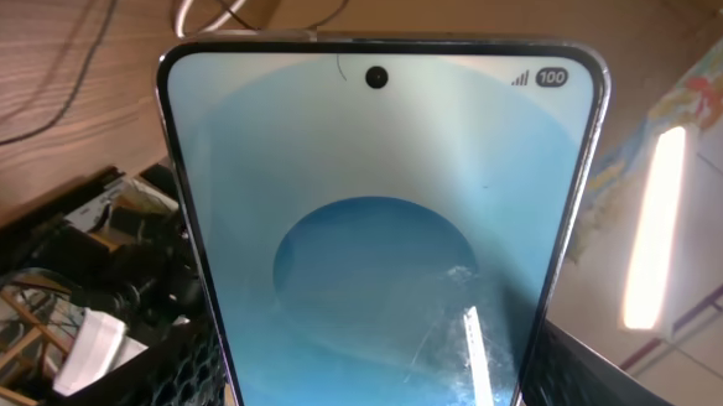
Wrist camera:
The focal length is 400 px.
Prompt: Find the distance between the phone @ 383,157 and the camera. Answer in m. A rough figure will do.
Response: 0.07 m

Prompt: Sideways and up-down adjustment to point the claw at the phone @ 383,157, in m? A rough figure will do.
Response: right: 0.00 m and up: 0.05 m

